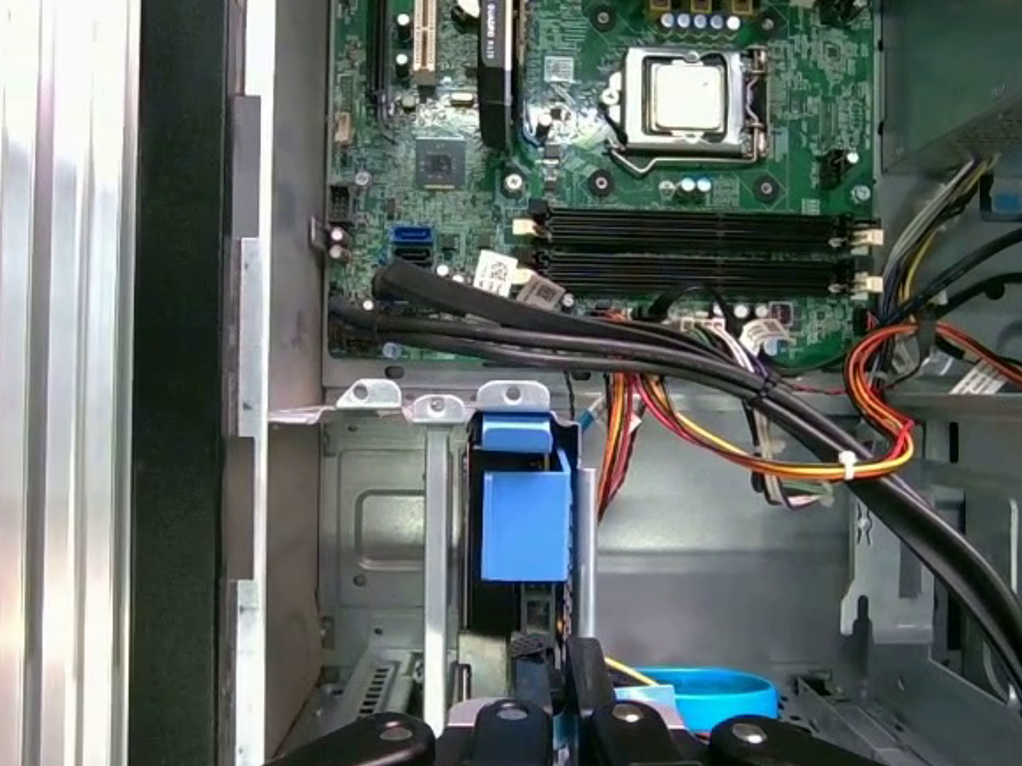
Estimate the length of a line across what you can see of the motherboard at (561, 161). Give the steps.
Physical size ≈ 24.9 cm
Endpoints: (328, 161), (874, 161)
Apparent size = 874 - 328 = 546 px
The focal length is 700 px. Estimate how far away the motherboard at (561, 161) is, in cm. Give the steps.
Distance = focal length * physical size / apparent size = 700 * 24.9 / 546 = 31.9 cm
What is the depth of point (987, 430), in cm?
24.4
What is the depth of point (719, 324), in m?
0.292
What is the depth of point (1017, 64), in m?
0.243
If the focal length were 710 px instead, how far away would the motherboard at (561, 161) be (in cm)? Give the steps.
Distance = focal length * physical size / apparent size = 710 * 24.9 / 546 = 32.4 cm
